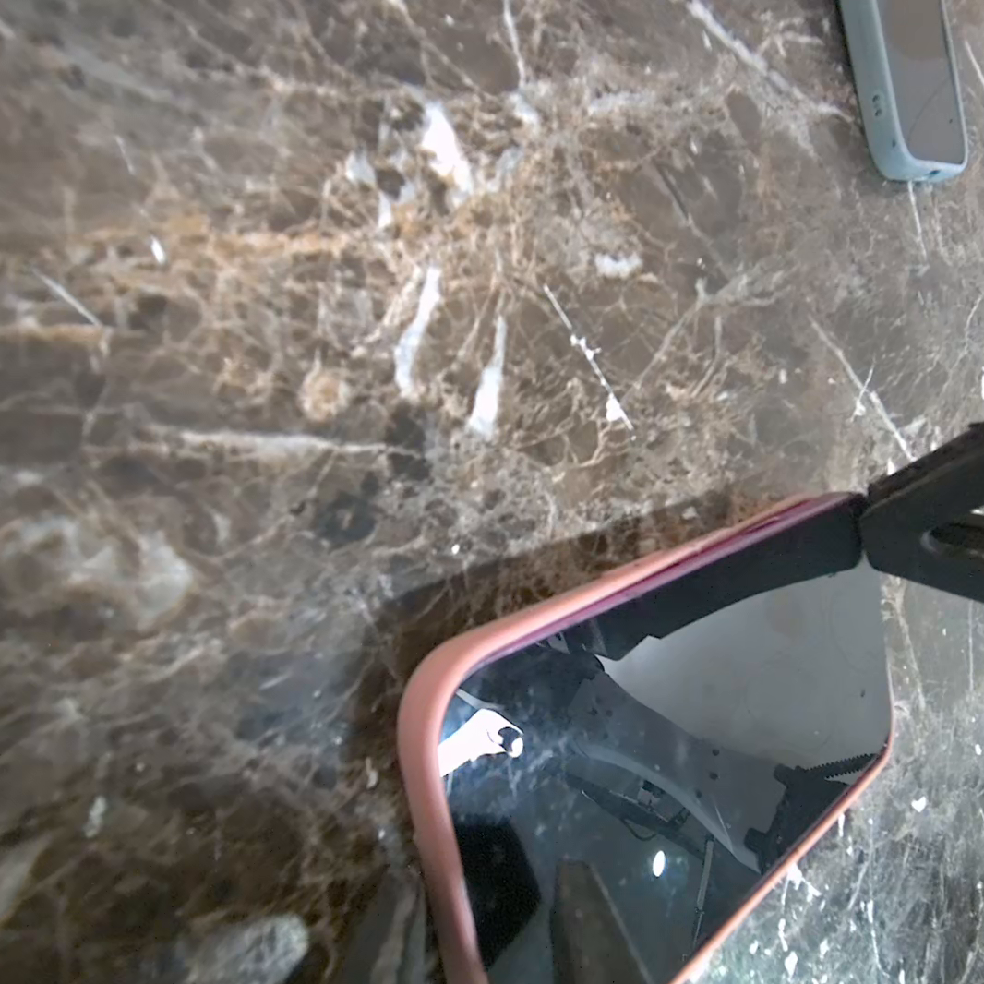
Q1. Move the end effector until it points at the pink-cased phone — how far in each direction, sideways and vertical?
A1. Right 0.002 m, then up 0.034 m.

Q2. What is the distance that the fingertips are from the light blue phone case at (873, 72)?
A2. 0.278 m.

Q3. The pink-cased phone: how far in front of the fingers, along the direction the hand points?
A3. 0.018 m.

